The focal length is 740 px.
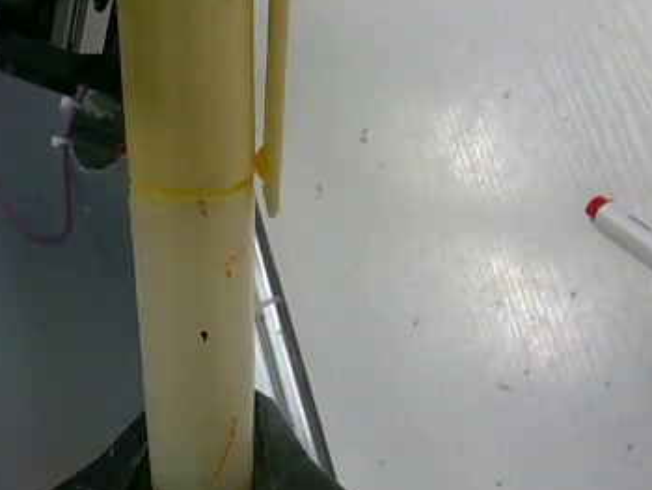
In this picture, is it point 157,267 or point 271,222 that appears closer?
point 157,267

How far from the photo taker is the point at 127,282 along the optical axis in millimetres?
531

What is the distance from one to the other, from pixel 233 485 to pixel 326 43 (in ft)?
1.327

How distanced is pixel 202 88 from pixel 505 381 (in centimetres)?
32.4

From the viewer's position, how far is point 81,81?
475 mm

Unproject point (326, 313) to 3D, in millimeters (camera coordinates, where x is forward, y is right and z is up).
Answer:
(435, 0, -41)

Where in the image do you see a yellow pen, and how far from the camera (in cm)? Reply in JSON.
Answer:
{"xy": [189, 99], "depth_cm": 7.5}

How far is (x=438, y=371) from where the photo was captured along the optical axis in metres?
0.390

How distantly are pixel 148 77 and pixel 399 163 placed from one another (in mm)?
356

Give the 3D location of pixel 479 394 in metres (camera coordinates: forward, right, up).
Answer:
(0.377, 0.077, -0.076)

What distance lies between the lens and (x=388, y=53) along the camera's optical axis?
1.446ft

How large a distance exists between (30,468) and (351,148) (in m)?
0.370

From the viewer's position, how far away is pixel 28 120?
63.4cm

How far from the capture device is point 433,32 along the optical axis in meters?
0.426

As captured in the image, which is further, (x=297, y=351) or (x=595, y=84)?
(x=297, y=351)

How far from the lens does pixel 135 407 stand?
1.666 ft

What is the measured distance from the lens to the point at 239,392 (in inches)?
3.51

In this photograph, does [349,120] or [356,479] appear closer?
[356,479]
